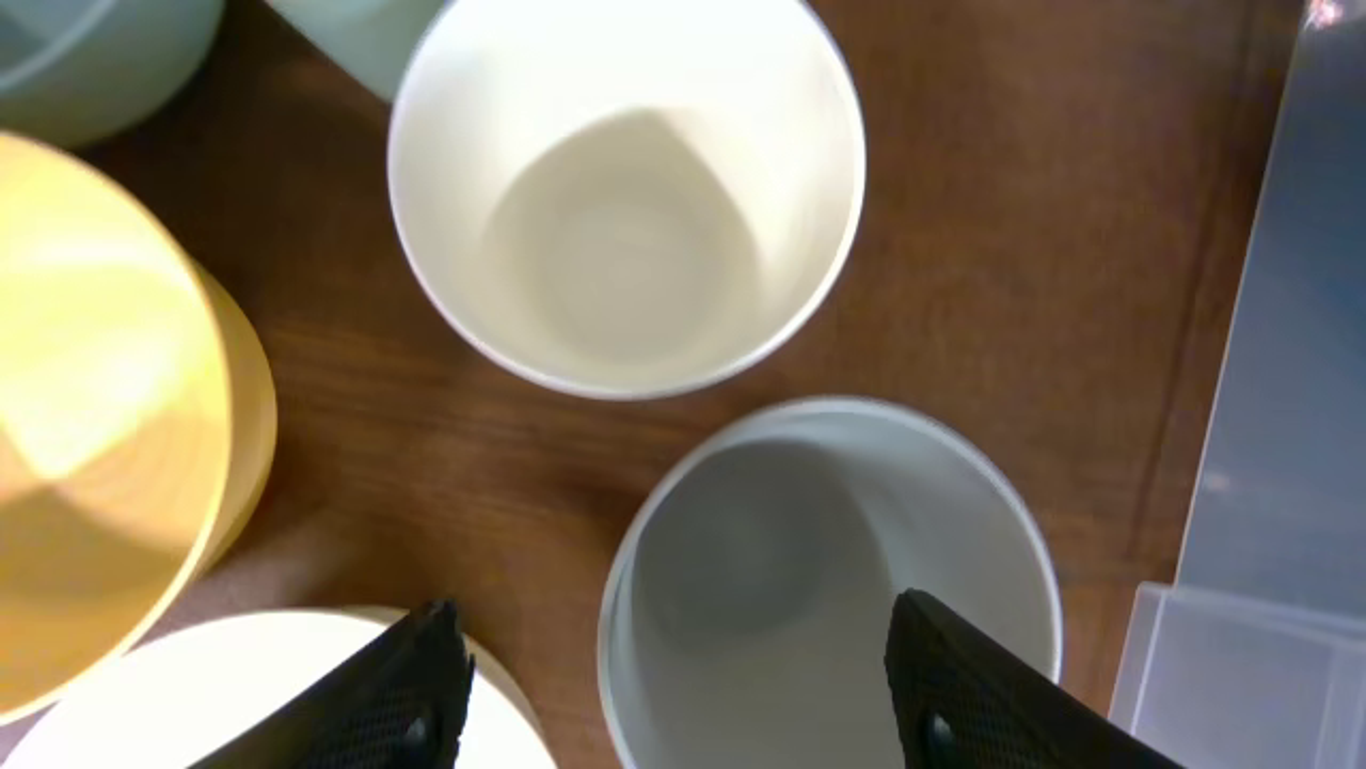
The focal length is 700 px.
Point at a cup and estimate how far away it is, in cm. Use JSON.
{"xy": [628, 131], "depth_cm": 17.5}
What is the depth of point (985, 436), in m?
0.203
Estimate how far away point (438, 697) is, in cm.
8.5
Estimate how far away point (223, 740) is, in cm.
14.2
